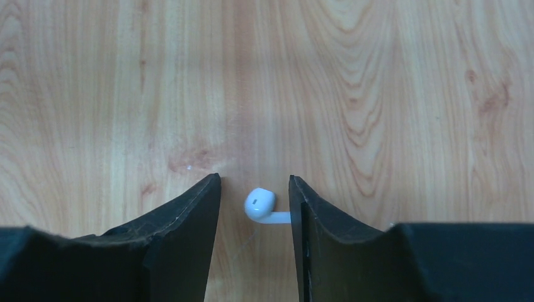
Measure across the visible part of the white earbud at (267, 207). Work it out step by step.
Real span ≈ 1.9 cm
Opposite edges: (267, 190), (267, 223)
Apparent span = 223 - 190 = 33 px
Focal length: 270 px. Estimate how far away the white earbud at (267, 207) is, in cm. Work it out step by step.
Depth = focal length · real span / apparent span = 270 · 1.9 / 33 = 15.5 cm
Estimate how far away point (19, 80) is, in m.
0.162
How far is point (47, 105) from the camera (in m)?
0.160
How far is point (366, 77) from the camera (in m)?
0.162
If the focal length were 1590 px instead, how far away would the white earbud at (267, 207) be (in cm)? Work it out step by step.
Depth = focal length · real span / apparent span = 1590 · 1.9 / 33 = 91.5 cm
